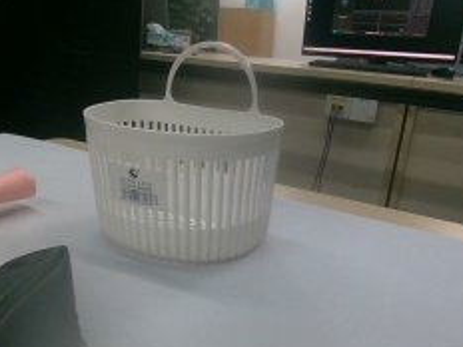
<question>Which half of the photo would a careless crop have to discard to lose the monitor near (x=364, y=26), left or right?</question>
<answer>right</answer>
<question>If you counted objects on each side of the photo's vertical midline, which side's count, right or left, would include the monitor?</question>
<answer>right</answer>
